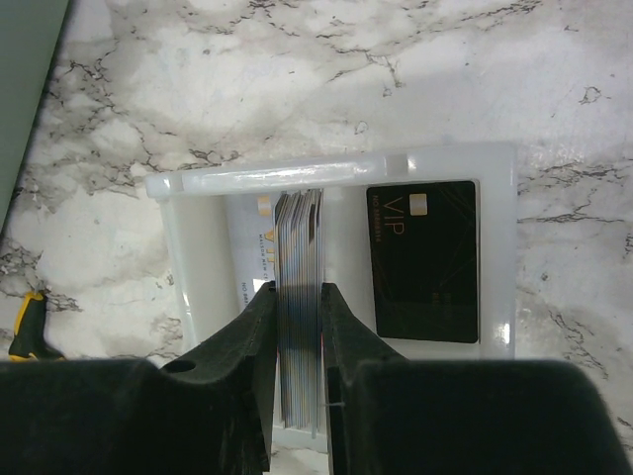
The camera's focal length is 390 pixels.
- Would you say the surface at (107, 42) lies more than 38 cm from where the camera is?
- No.
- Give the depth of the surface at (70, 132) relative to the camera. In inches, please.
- 10.9 in.
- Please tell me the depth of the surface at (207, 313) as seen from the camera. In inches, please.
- 9.9 in.
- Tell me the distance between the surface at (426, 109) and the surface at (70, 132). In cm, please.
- 24.7 cm.
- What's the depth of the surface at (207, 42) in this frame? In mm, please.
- 224 mm.
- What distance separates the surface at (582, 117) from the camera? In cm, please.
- 17.0 cm.
